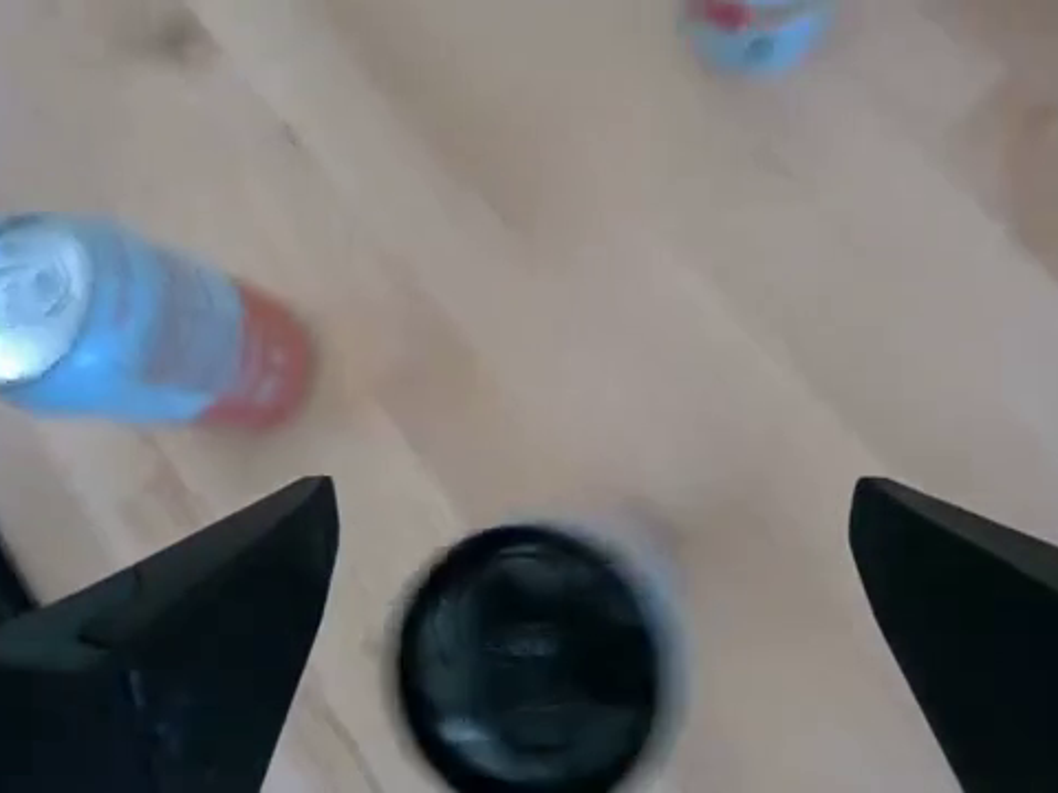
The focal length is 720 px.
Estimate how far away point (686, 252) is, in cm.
29.7
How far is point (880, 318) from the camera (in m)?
0.279
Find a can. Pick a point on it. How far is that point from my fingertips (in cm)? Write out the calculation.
Where the fingertips would meet: pixel (603, 518), depth ≈ 10.9 cm
Can: pixel (102, 329), depth ≈ 21.1 cm
Ahead = object depth − fingertip depth = 21.1 − 10.9 = 10.2 cm
Right of the fingertips ≈ -13.8 cm
Down from the fingertips ≈ -3.8 cm
Straight-line distance = √(ahead² + right² + down²) = √(10.2² + (-13.8)² + (-3.8)²) = 17.6 cm
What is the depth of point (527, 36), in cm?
32.3
